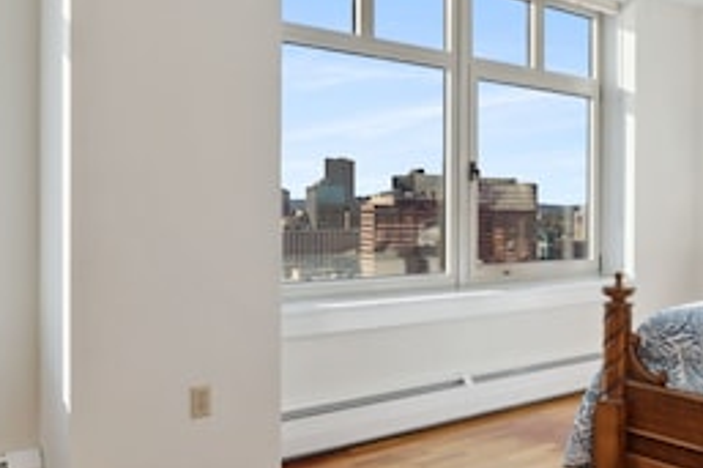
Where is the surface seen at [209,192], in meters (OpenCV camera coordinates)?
(-0.44, -0.14, 2.85)

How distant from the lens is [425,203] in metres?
4.15

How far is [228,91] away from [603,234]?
280cm

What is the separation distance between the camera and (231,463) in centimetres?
294

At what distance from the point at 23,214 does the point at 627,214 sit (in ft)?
10.4

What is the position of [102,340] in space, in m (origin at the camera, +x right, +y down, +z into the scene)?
(-0.73, 0.32, 2.71)

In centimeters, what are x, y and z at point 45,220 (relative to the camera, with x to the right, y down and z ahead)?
(-96, -5, 294)

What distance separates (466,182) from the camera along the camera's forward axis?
4.23m

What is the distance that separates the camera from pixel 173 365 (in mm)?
2818

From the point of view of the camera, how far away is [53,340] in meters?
2.87

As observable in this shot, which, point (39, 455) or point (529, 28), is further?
point (529, 28)

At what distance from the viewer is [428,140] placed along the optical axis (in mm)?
4160

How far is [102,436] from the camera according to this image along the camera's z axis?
2720 millimetres

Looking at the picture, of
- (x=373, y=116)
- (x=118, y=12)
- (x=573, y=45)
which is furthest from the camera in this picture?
(x=573, y=45)

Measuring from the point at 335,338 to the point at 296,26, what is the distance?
4.63 ft

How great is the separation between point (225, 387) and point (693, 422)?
1.59 m

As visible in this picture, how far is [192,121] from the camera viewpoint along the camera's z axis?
2.81 meters

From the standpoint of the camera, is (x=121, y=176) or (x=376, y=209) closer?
(x=121, y=176)

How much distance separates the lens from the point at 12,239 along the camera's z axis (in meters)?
3.01

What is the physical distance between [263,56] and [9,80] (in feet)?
2.69

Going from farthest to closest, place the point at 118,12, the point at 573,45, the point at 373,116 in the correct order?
the point at 573,45
the point at 373,116
the point at 118,12

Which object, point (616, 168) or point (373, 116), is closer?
point (373, 116)

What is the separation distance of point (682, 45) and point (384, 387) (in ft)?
9.56
